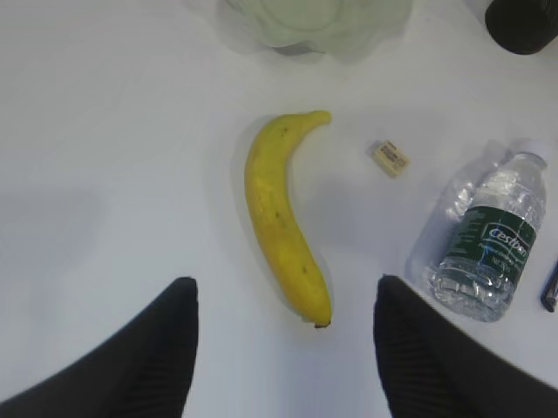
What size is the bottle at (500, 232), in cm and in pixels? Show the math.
Real size ≈ 17.1 cm
Endpoints: (459, 312), (545, 147)
Apparent size = √((545 - 459)² + (312 - 147)²) = 186 px
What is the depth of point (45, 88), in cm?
38.2
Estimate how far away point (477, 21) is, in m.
0.482
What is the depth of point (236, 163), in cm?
38.7
